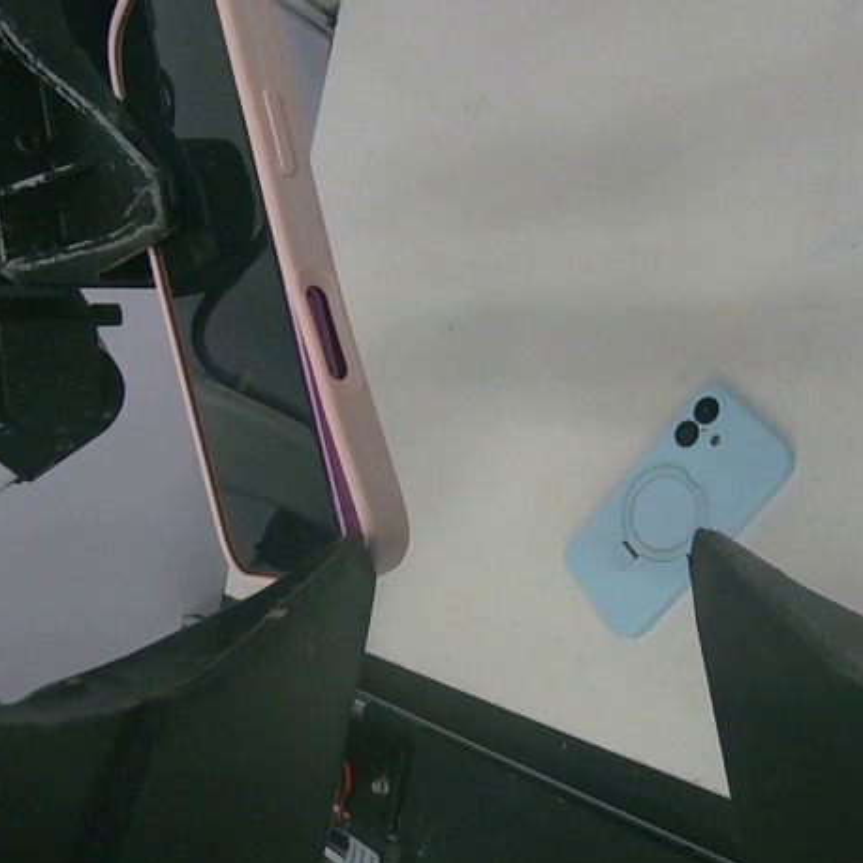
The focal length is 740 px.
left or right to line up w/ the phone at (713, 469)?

right

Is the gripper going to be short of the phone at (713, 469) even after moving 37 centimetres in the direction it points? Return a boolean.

false

